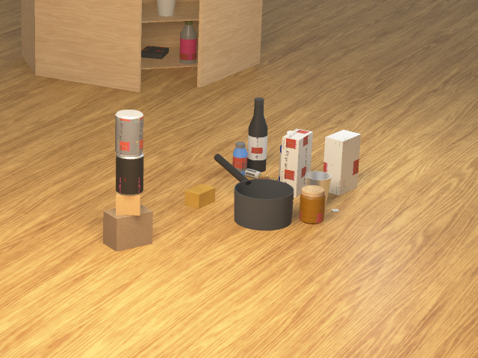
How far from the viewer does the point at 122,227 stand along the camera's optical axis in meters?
4.032

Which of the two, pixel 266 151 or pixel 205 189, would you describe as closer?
pixel 205 189

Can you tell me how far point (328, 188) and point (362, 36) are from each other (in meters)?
2.099

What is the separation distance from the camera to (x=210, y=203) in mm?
4415

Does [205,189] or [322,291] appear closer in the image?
[322,291]

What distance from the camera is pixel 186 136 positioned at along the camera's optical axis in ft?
16.440

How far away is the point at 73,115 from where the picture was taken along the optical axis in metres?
5.183

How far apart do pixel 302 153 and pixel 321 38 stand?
1.930 meters

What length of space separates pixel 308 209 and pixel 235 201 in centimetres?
20.9

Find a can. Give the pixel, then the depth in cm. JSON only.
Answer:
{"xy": [128, 133], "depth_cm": 395.5}

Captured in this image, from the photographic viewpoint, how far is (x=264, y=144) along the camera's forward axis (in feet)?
15.314

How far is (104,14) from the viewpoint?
17.799ft

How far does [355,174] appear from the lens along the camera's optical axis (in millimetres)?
4570

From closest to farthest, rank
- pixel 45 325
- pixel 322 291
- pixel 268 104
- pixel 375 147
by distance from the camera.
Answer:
pixel 45 325, pixel 322 291, pixel 375 147, pixel 268 104

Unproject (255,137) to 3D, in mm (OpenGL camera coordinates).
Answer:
(50, 128, -4654)

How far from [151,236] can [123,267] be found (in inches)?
7.20

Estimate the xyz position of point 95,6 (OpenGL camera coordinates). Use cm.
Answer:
(-51.8, 62.3, -543.0)

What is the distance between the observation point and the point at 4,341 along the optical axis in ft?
11.501

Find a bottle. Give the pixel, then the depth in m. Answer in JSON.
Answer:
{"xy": [240, 157], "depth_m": 4.633}
